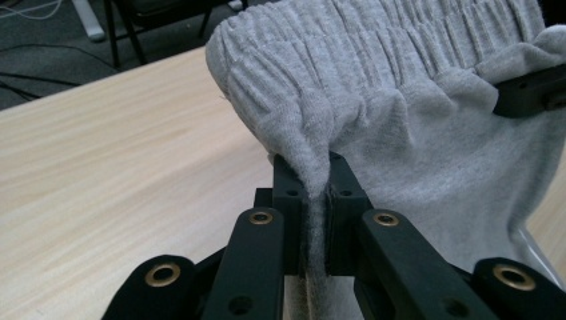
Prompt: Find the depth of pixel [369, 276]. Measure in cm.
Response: Around 7.0 cm.

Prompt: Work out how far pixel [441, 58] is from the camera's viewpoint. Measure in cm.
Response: Around 11.8 cm.

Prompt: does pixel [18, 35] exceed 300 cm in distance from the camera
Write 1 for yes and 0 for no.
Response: 0

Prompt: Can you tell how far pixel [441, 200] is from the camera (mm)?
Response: Around 129 mm.

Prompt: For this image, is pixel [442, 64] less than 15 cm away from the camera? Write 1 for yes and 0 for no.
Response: 1

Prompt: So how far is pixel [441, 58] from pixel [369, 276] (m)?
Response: Around 0.096 m.

